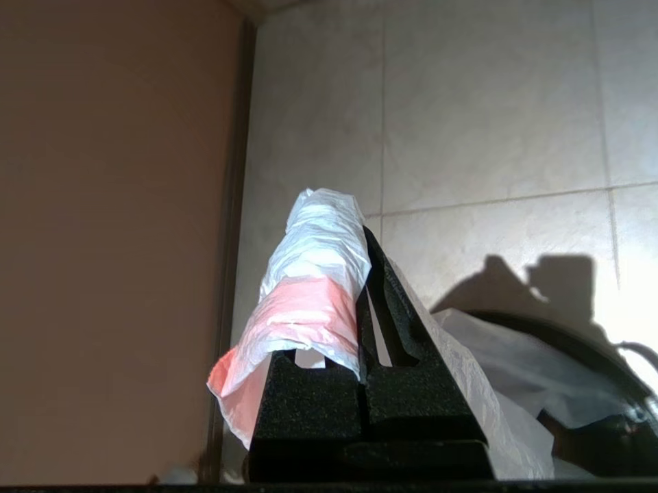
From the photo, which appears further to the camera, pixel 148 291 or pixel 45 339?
pixel 148 291

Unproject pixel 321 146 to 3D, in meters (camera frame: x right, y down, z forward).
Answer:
(-0.015, -0.173, 0.761)

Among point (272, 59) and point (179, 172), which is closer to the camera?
point (179, 172)

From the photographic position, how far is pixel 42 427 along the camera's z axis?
0.52 metres

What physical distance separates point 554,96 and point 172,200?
0.57 metres

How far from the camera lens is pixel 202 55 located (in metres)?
0.77

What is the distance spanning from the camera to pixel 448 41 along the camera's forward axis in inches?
26.47

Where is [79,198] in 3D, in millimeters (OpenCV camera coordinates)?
(-338, -65, 572)

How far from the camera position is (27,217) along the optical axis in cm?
51.7

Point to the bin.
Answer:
[579,345]

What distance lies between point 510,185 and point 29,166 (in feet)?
2.02

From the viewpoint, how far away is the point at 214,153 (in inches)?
30.95

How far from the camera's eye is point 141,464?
2.117 feet

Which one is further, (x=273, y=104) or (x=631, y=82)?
(x=273, y=104)

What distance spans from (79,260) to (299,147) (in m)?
0.41

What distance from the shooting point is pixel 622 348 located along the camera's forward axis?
0.49 m

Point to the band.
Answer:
(313, 273)

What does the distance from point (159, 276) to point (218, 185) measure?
20.5 cm

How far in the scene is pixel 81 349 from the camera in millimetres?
568
